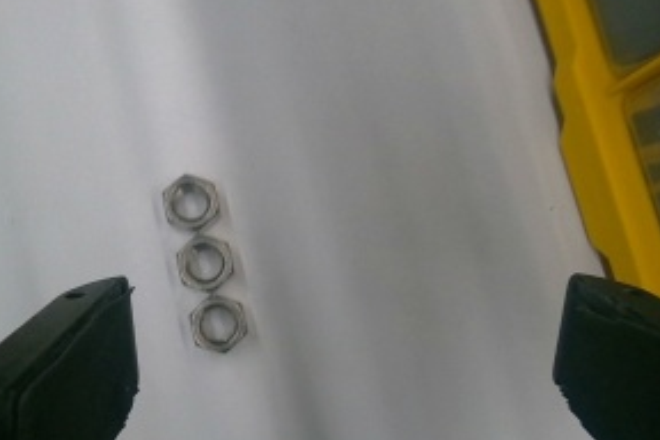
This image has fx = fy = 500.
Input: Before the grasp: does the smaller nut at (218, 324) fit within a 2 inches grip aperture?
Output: Yes
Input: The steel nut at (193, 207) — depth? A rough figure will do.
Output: 8 inches
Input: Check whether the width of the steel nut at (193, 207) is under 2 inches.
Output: Yes
